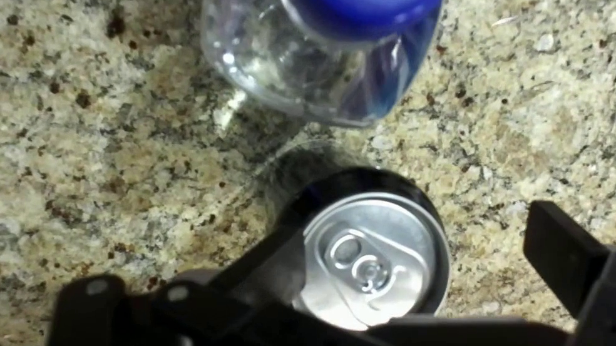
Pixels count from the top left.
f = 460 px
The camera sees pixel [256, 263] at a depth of 11.7 centimetres.
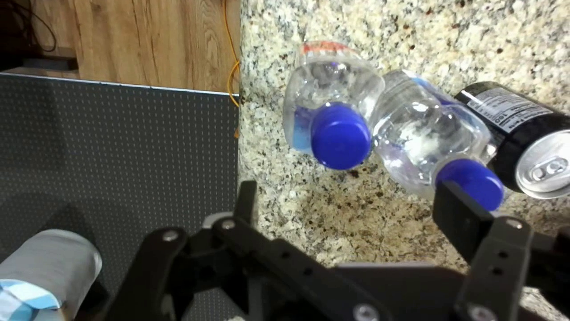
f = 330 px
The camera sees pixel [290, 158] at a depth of 36.9 centimetres.
